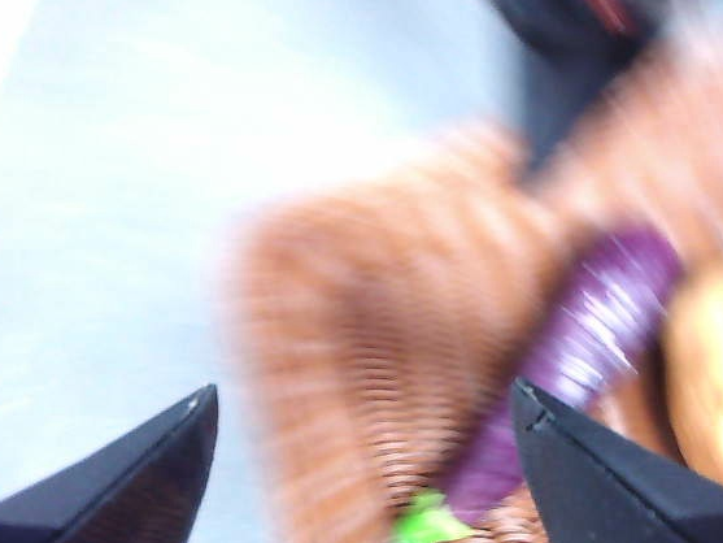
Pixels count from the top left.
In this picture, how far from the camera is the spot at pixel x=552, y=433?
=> Around 3.7 inches.
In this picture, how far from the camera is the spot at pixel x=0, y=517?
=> Around 2.6 inches.
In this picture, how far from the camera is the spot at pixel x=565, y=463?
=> Around 3.6 inches.
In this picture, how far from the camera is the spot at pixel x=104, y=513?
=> Around 2.8 inches.
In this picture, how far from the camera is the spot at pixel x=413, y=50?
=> Around 17.3 inches.
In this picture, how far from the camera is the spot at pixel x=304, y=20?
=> Around 18.8 inches.
